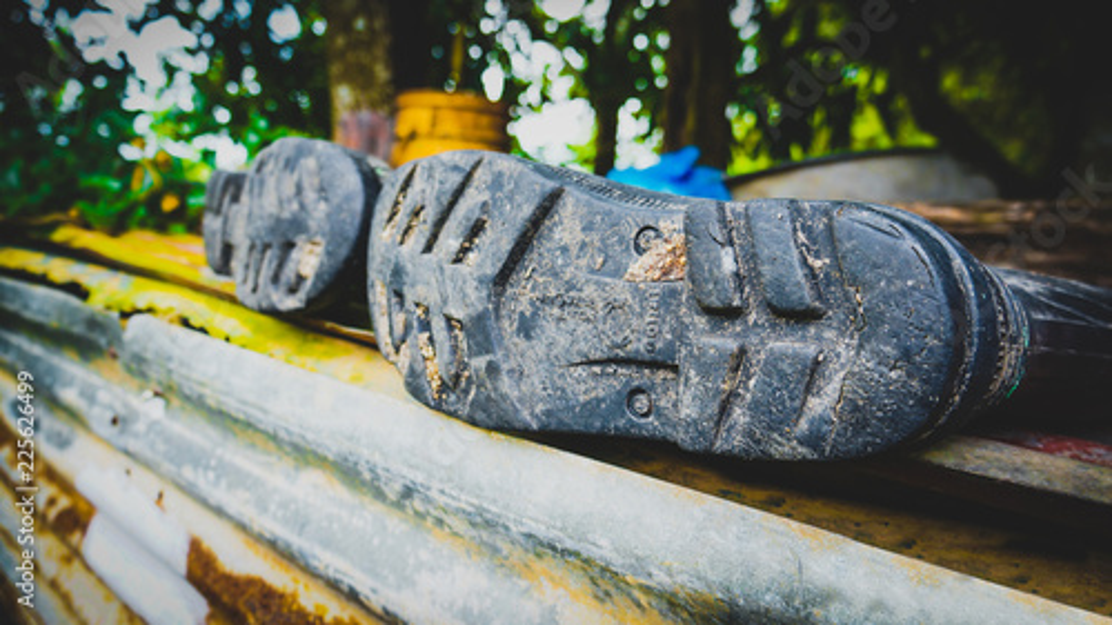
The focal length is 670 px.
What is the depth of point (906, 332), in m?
0.25
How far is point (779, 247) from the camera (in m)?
0.26
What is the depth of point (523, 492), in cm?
30.6
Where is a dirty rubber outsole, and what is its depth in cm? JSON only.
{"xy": [679, 312], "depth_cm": 27.4}
